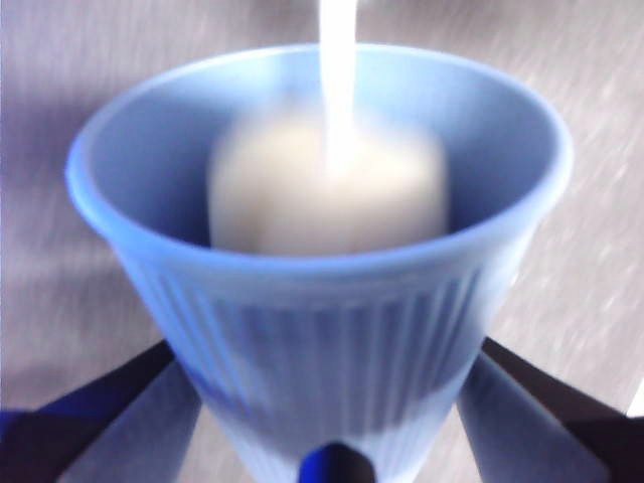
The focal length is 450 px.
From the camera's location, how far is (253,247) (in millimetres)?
117

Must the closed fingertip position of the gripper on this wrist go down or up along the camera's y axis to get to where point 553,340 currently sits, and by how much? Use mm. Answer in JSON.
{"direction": "down", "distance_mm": 61}

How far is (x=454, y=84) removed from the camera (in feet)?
0.323

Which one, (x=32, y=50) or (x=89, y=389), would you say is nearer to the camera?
(x=89, y=389)

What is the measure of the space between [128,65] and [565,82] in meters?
0.221

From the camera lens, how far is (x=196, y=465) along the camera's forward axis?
0.176ft

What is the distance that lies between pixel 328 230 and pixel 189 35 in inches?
2.46

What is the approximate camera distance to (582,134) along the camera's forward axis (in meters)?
0.277

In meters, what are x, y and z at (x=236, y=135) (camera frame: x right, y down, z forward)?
(-0.023, -0.026, 0.111)

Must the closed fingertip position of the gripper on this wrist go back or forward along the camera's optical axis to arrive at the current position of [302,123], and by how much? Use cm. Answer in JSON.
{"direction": "back", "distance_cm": 1.9}

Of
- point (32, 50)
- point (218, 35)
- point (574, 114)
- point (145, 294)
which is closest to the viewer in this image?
point (145, 294)

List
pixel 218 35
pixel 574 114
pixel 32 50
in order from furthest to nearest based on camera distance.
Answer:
pixel 574 114
pixel 218 35
pixel 32 50

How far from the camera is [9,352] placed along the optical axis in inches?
4.74

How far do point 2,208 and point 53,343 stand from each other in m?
0.041

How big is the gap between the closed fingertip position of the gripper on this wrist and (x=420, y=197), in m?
0.047

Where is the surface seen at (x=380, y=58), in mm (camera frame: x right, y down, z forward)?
(12, -42, 105)

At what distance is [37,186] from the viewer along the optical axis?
0.361ft

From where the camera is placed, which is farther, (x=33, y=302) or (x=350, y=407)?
(x=33, y=302)

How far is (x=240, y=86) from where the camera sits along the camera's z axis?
0.346 ft

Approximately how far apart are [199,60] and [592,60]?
0.227m

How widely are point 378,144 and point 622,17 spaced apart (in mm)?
228

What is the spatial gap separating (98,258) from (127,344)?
0.104ft

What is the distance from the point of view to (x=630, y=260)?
0.439m

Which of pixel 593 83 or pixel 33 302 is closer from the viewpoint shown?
pixel 33 302

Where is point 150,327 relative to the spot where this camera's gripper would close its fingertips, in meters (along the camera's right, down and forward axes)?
(-0.057, 0.002, 0.010)

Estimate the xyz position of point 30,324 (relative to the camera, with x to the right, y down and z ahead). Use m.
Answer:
(-0.079, 0.022, 0.121)

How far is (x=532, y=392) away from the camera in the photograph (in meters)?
0.079
